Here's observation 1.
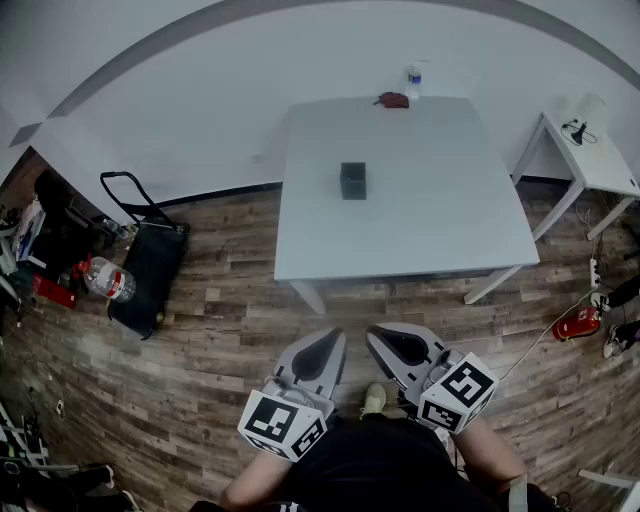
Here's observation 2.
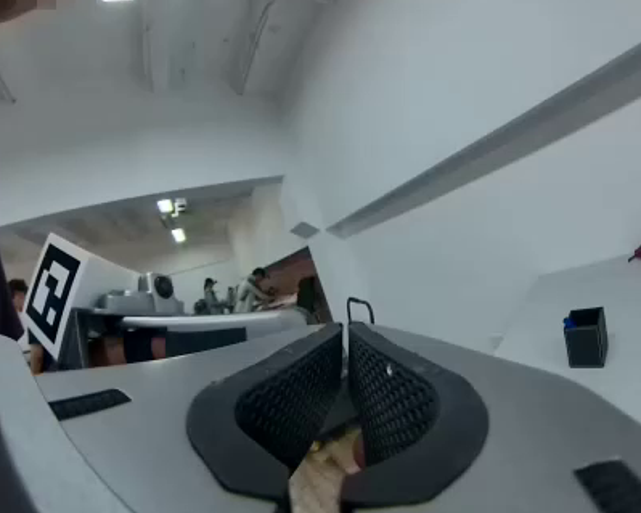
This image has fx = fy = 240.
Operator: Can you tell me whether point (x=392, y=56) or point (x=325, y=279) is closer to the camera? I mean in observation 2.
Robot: point (x=392, y=56)
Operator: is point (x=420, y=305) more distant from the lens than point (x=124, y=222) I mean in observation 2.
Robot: no
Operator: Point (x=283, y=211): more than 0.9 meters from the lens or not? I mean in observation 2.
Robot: yes
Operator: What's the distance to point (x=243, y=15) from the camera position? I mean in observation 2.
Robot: about 1.07 meters
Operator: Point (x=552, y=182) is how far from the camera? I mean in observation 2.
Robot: about 0.65 meters
